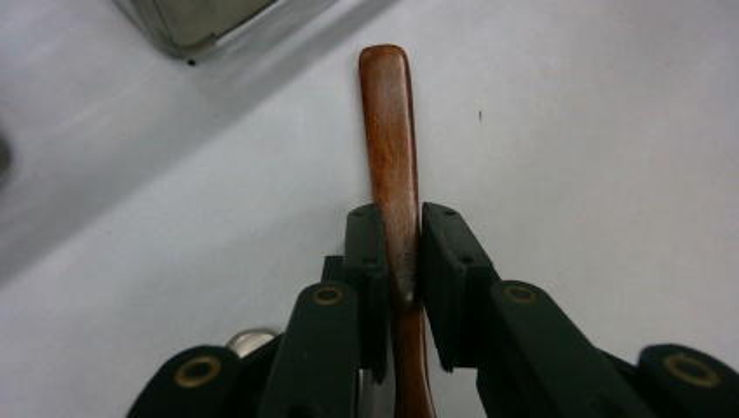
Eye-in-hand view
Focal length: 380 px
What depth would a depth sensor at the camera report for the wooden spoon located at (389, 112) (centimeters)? Seen from the camera, the wooden spoon located at (389, 112) lies at a depth of 10.4 centimetres.
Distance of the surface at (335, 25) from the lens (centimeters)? The range from the camera to the surface at (335, 25) is 12.5 centimetres.
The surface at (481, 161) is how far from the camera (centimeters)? The camera sees the surface at (481, 161) at a depth of 12.6 centimetres.
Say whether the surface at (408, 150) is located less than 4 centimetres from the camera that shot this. No
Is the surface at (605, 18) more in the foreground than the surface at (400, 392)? No
